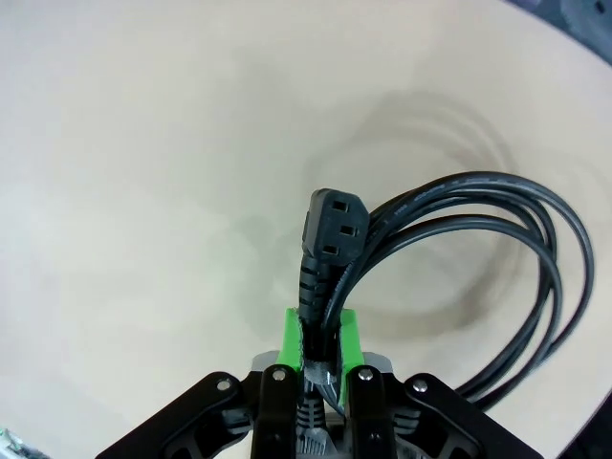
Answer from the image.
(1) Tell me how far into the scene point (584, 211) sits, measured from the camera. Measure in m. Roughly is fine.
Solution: 0.18
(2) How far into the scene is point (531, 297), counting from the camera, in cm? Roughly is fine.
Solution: 20
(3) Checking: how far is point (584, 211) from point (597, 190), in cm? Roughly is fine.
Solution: 2
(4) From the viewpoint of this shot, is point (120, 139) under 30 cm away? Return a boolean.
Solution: true
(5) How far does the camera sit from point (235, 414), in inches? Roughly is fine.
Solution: 3
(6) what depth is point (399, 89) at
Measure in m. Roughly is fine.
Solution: 0.16
